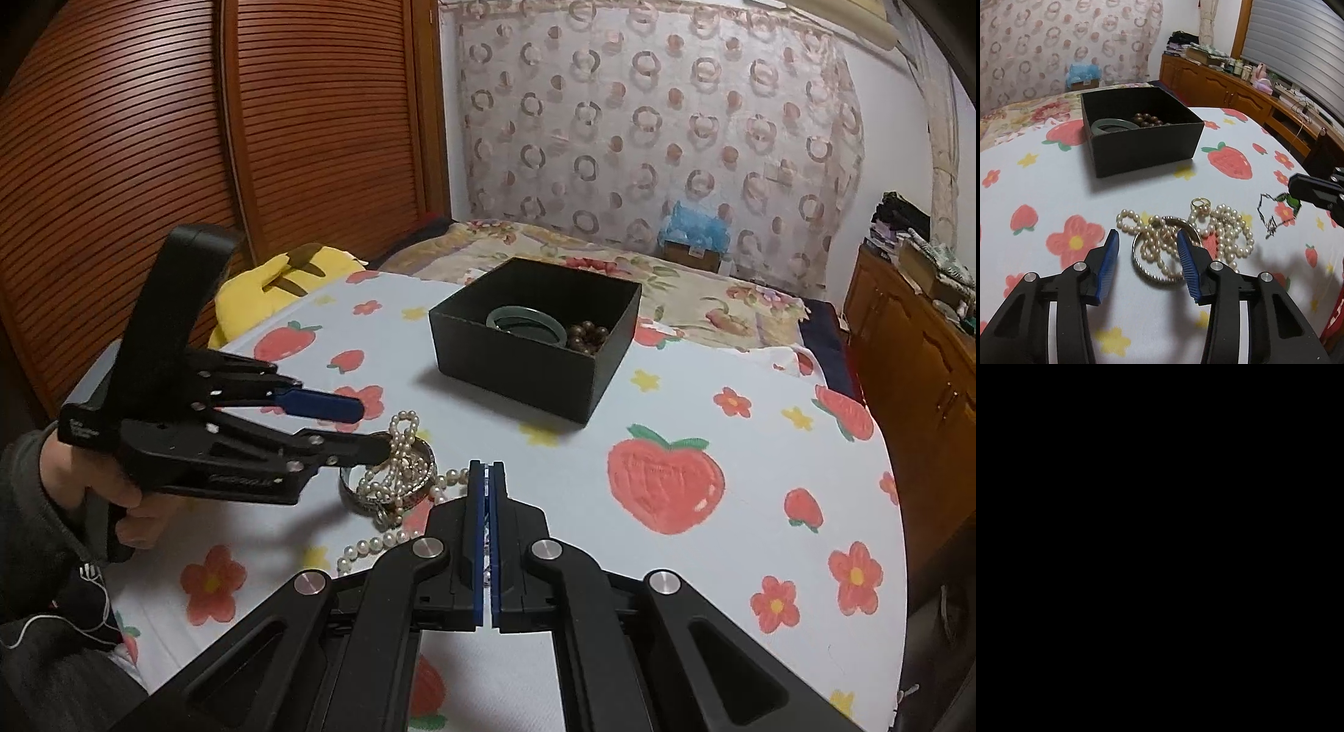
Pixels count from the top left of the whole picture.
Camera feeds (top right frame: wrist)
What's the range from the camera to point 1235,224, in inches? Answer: about 6.5 in
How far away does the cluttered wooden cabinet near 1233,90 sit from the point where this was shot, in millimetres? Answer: about 1222 mm
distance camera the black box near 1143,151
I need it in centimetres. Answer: about 18.1 cm
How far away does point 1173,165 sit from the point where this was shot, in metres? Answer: about 0.216 m
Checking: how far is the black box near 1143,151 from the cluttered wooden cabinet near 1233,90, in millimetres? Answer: about 1429 mm
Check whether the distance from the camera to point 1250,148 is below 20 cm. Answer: no
